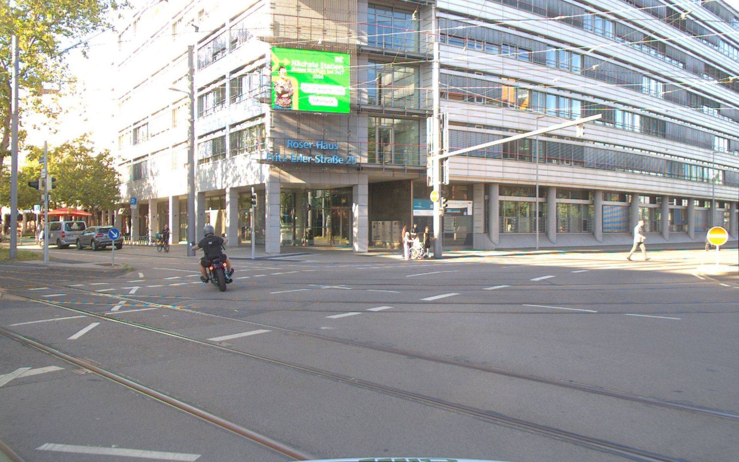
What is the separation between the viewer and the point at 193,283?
16.2 meters

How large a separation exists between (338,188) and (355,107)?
6995mm

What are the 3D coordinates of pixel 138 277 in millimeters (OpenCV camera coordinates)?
(-7143, 1437, 18739)

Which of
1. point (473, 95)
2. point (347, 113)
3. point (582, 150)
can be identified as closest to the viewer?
point (347, 113)

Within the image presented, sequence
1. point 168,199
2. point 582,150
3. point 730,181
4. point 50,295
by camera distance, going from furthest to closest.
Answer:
1. point 730,181
2. point 168,199
3. point 582,150
4. point 50,295

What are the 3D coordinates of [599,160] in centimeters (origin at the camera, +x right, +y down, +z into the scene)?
(1719, -486, 4772)

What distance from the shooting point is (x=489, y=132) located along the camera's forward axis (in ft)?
132

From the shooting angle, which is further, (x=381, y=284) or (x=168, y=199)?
(x=168, y=199)

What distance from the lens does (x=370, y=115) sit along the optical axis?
124 feet

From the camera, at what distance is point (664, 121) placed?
181ft

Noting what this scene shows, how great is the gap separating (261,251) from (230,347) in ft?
98.4

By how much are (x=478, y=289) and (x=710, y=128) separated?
193 feet

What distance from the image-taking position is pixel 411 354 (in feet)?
23.5

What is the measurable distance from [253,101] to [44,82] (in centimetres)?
1209

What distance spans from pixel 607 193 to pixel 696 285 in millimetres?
37423

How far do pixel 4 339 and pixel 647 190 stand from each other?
5292cm

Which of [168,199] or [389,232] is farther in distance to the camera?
[168,199]

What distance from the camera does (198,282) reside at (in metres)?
16.9

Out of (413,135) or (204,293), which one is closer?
(204,293)

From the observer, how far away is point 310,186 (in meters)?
39.4

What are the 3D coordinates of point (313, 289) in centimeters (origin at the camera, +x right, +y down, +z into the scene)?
(-144, 138, 1450)

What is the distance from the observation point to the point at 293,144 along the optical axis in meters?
34.2

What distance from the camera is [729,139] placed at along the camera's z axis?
2622 inches
